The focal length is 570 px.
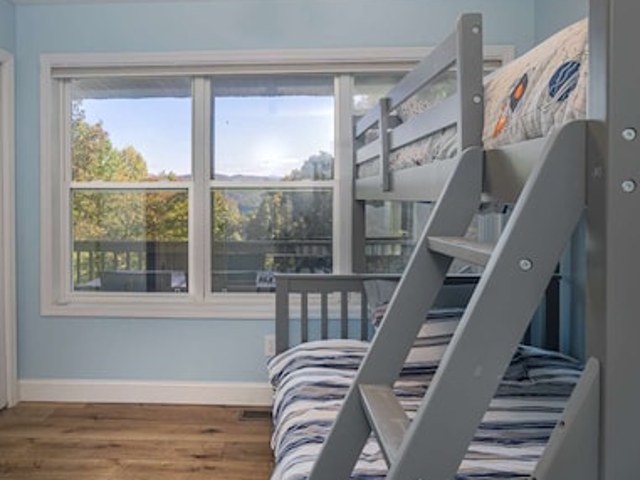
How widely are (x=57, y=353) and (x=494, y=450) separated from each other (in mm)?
2571

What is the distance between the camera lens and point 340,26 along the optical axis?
3.18m

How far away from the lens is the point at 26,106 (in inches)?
122

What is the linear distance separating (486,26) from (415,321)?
2.59m

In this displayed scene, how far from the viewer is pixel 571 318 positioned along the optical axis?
2879mm

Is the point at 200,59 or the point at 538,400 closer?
the point at 538,400

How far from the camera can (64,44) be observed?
3107 mm

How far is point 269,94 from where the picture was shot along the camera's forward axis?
131 inches

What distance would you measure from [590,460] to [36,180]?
3.15 meters

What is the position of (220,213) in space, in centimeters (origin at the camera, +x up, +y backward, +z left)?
(16, -336, 60)

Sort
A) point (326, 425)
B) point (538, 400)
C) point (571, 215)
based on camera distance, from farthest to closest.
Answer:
1. point (538, 400)
2. point (326, 425)
3. point (571, 215)

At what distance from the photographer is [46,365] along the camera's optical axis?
3251 mm

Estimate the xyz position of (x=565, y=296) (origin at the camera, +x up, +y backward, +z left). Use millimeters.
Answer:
(-263, -2924, -1162)

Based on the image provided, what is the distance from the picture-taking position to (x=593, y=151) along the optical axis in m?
0.78

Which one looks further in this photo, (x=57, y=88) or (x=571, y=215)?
(x=57, y=88)

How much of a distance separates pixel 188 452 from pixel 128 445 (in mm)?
311

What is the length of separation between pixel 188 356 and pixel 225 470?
0.91 m

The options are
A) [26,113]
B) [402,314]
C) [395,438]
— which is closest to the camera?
[395,438]

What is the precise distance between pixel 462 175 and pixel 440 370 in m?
0.58

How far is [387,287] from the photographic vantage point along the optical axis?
2671mm

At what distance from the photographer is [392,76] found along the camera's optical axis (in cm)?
332

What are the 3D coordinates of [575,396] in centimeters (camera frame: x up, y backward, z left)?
(-19, -77, -31)

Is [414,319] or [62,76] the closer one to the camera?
[414,319]
